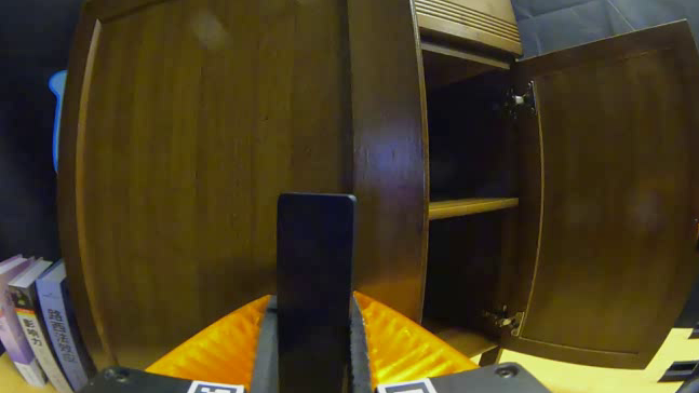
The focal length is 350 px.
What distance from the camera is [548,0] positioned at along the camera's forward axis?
3.230ft

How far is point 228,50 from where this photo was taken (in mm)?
158

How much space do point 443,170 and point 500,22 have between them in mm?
325

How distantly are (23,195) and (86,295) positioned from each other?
1.829ft

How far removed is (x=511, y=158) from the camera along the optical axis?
1.624 ft

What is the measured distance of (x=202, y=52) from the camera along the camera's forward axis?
16.3cm

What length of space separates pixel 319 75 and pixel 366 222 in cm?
8.0

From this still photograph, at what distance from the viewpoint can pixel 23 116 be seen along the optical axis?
0.467 m

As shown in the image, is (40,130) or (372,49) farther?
(40,130)

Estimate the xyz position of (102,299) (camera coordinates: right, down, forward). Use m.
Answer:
(-0.186, 0.105, 0.212)

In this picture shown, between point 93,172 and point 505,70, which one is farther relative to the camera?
point 505,70

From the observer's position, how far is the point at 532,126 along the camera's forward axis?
451 millimetres

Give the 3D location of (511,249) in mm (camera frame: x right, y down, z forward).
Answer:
(256, 106, 504)

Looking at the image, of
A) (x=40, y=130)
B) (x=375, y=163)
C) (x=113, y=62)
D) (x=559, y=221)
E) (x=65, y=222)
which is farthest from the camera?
(x=40, y=130)

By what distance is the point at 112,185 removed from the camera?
19.4cm

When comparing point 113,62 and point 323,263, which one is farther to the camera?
point 113,62

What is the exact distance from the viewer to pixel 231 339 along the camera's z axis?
0.353 ft

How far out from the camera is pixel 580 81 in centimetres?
37.4

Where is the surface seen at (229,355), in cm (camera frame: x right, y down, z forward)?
(-3.6, 6.1, 9.7)

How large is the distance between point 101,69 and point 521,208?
0.550 meters

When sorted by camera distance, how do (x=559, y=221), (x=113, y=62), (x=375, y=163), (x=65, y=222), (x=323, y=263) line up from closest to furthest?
(x=323, y=263), (x=375, y=163), (x=113, y=62), (x=65, y=222), (x=559, y=221)

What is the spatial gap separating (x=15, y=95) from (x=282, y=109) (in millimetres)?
747
